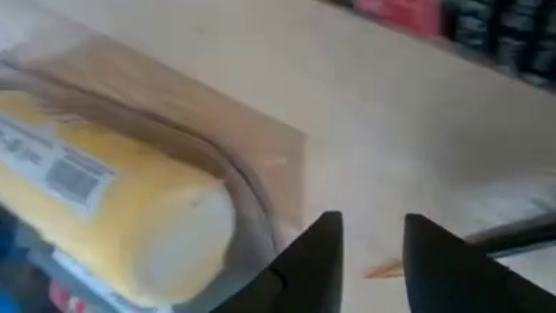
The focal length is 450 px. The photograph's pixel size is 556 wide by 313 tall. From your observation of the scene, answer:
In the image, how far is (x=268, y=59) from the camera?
0.401 feet

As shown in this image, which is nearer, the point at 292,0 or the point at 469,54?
the point at 469,54

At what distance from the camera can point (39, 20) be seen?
206 millimetres

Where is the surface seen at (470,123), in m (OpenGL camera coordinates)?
(0.040, 0.007, -0.091)

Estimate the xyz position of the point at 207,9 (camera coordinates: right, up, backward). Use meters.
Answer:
(-0.019, 0.041, -0.127)

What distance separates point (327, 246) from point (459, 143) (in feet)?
0.126

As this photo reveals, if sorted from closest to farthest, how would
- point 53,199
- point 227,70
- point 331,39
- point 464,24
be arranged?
point 464,24 → point 331,39 → point 227,70 → point 53,199

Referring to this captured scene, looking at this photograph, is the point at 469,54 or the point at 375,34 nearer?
the point at 469,54

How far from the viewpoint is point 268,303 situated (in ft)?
0.209

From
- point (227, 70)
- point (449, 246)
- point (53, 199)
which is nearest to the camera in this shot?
point (449, 246)

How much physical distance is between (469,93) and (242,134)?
8.1 centimetres

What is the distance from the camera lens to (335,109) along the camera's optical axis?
116 mm

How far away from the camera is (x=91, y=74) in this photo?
20.2 cm

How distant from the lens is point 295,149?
0.136 meters

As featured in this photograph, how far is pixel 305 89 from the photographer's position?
0.119 m

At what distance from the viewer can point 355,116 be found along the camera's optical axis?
0.112 m

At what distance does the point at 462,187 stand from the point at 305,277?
0.051 metres

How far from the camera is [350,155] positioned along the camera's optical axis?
0.398 ft

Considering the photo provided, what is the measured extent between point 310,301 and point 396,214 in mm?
65

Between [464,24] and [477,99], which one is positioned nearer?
[464,24]

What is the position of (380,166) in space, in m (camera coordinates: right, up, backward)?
(0.027, -0.003, -0.116)

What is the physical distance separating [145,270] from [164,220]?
17 millimetres

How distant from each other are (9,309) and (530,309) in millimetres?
324
